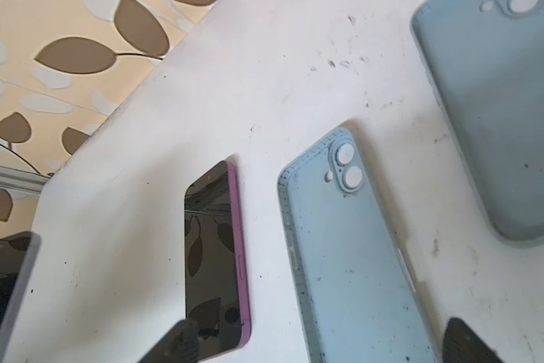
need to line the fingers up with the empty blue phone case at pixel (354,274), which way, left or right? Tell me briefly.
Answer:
Right!
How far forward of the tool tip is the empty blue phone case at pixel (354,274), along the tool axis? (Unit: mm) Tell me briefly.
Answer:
80 millimetres along the approach axis.
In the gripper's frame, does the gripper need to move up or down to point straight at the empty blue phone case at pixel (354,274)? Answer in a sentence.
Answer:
You'd move down.
